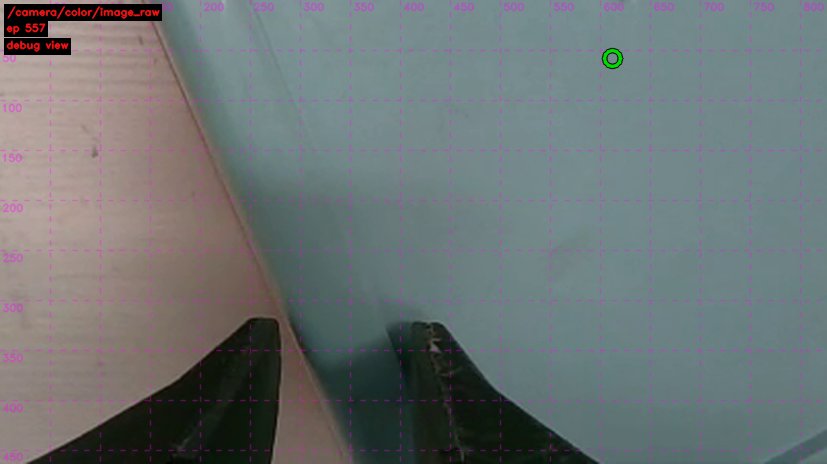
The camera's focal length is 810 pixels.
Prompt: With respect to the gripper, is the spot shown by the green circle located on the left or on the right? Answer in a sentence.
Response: Measured against the claw, the spot shown by the green circle lies right.

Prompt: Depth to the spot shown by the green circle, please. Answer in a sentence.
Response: In this image, the depth of the spot shown by the green circle is roughly 148 millimeters.

